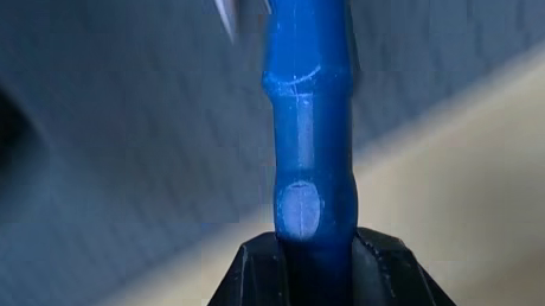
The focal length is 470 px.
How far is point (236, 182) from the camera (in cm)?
31.4
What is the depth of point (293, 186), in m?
0.098
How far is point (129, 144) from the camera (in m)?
0.278
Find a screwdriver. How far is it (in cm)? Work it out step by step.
Pixel: (307, 80)
Opposite edges: (273, 209), (356, 208)
Size in pixels = √((356 − 273)² + (209 − 208)²) = 83 px
True size ≈ 1.8 cm
Depth = focal length × true size ÷ size in pixels = 470 × 1.8 ÷ 83 = 10.2 cm
